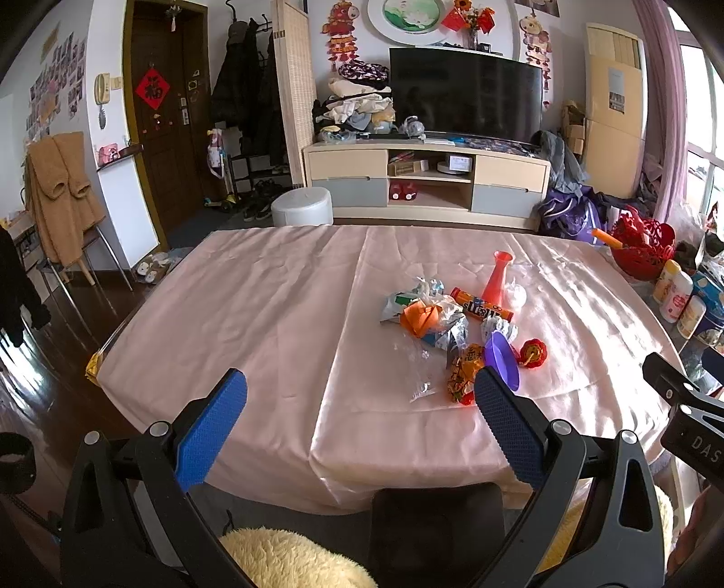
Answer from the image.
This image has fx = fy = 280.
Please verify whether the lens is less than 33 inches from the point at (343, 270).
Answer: yes
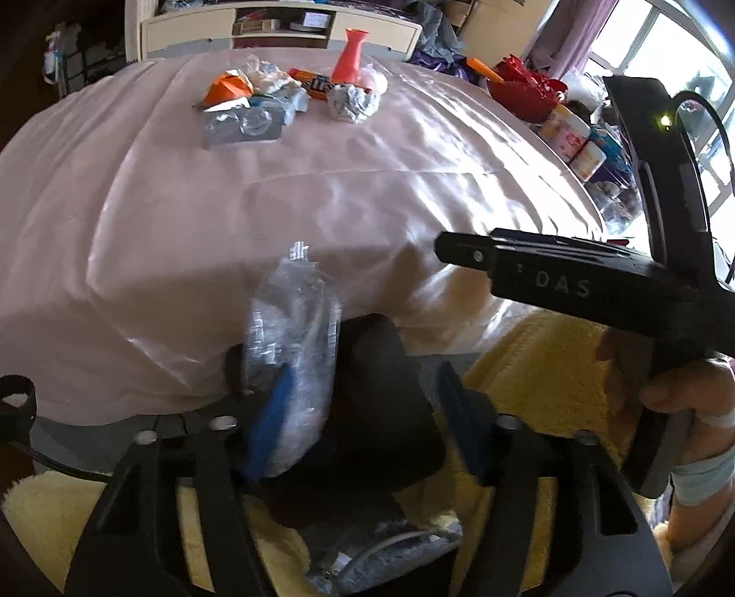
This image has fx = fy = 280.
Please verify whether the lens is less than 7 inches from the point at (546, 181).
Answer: no
